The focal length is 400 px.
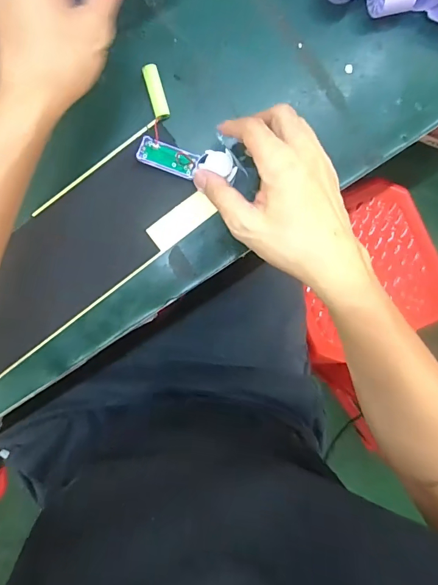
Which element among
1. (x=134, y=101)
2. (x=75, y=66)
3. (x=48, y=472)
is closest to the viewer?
(x=75, y=66)

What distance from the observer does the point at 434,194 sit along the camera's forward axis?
1283 millimetres

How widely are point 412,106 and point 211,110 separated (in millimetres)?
194

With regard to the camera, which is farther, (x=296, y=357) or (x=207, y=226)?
(x=296, y=357)

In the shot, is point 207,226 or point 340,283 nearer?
point 340,283

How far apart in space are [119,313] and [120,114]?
19.8 cm

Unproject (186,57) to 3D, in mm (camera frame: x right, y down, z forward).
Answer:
(-31, -230, 367)

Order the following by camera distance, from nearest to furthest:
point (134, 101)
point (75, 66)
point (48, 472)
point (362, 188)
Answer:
1. point (75, 66)
2. point (134, 101)
3. point (48, 472)
4. point (362, 188)

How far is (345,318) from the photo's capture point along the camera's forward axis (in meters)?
0.305

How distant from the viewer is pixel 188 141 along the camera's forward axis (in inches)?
14.83

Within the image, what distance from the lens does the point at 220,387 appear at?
556 mm

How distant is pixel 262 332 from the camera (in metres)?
0.561

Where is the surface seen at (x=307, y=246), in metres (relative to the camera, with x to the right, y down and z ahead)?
(0.063, -0.033, 0.288)

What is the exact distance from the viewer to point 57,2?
246mm

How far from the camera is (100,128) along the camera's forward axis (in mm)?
379

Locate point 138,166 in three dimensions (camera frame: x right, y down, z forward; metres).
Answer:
(-0.076, -0.119, 0.365)

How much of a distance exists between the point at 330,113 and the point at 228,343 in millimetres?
322

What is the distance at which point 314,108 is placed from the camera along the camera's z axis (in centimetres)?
38.2

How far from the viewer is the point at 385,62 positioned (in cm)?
38.0

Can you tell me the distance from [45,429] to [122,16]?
1.574 ft

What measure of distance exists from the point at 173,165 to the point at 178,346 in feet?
0.921

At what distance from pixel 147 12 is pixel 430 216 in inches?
47.40

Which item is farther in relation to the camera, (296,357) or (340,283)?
(296,357)
